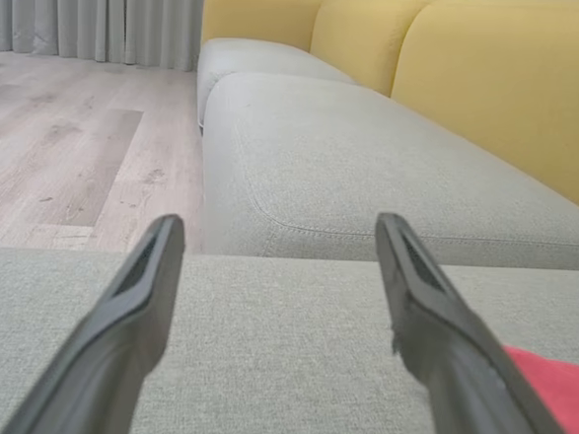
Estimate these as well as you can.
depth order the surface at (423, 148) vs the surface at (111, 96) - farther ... The surface at (111, 96)
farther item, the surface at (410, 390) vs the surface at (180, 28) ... The surface at (180, 28)
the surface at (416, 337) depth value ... 8.1 cm
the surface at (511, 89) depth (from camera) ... 101.8 cm
